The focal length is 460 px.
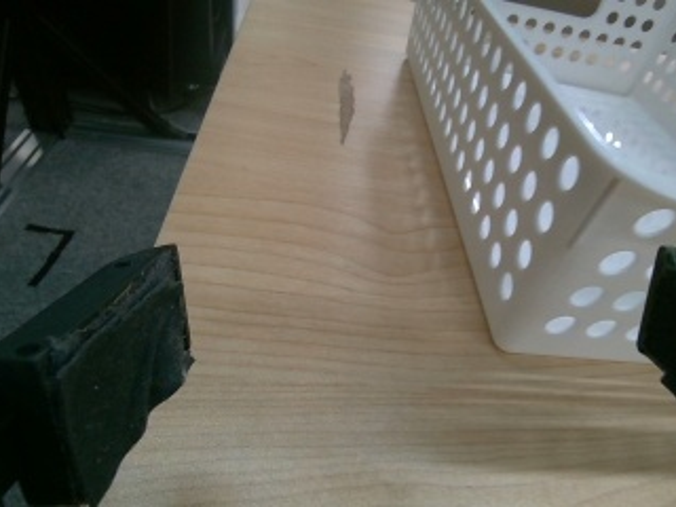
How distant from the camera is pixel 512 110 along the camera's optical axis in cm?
15.9

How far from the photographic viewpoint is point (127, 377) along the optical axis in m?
0.07

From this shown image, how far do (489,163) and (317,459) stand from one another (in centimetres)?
12.3

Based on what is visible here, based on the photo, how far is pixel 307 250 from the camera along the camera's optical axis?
0.18 meters

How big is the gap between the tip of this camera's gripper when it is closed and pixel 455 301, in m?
0.07

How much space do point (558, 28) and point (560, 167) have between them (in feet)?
0.89

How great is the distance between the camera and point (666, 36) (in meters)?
0.33

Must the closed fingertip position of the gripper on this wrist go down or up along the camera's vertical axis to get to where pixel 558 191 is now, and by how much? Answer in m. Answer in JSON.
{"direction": "up", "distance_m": 0.020}

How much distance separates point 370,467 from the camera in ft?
0.41

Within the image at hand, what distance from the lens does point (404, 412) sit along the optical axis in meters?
0.14

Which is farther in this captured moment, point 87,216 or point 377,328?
point 87,216

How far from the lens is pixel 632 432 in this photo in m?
0.14

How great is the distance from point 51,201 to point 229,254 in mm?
1085

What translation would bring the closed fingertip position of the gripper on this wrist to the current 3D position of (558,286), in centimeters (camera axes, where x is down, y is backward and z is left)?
(0.8, -2.2, -4.9)

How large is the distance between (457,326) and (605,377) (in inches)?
2.20

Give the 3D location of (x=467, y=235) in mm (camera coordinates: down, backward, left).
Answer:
(-8, -191, -55)

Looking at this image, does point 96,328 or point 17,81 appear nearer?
point 96,328

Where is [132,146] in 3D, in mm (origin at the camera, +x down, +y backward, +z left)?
(-286, -1260, 550)

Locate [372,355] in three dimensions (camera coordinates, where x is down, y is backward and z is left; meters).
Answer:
(0.034, -0.151, -0.012)

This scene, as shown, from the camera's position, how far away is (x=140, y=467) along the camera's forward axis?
0.12m

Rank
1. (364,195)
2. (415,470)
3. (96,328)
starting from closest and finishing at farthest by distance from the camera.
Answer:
1. (96,328)
2. (415,470)
3. (364,195)

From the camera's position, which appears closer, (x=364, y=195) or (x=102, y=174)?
(x=364, y=195)

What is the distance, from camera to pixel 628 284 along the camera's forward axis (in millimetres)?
123

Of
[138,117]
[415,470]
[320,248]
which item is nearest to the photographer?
[415,470]

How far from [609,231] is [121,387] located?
116mm

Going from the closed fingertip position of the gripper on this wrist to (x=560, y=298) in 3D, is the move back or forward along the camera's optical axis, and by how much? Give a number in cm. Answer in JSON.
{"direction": "forward", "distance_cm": 2.6}

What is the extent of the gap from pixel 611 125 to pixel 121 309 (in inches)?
13.81
